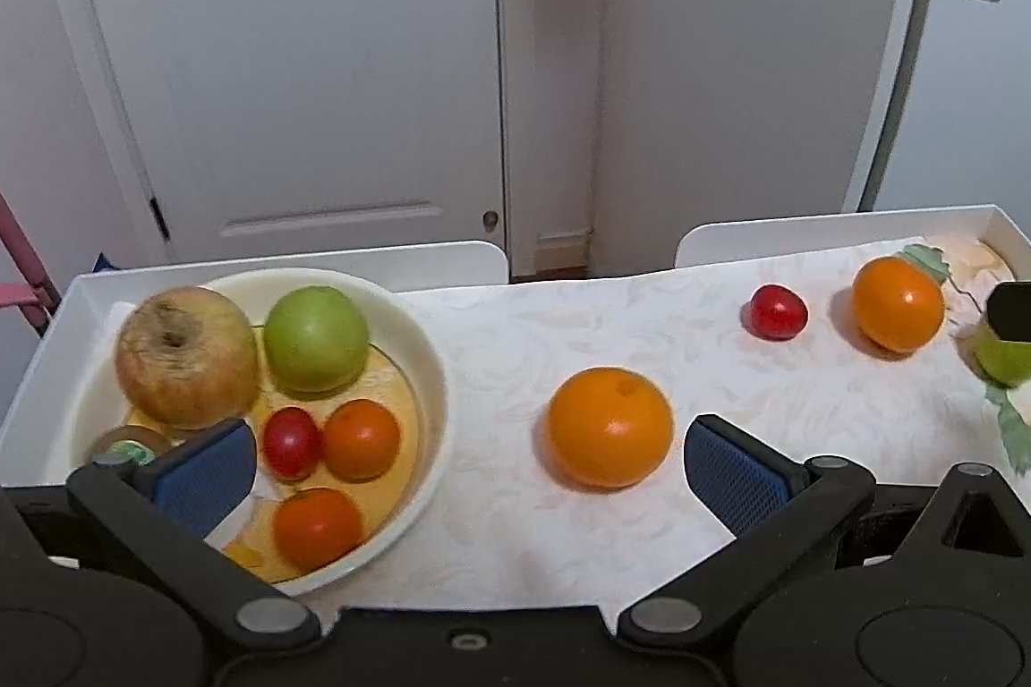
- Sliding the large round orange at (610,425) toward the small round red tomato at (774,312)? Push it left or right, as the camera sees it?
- Right.
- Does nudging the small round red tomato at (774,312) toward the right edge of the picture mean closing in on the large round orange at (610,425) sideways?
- No.
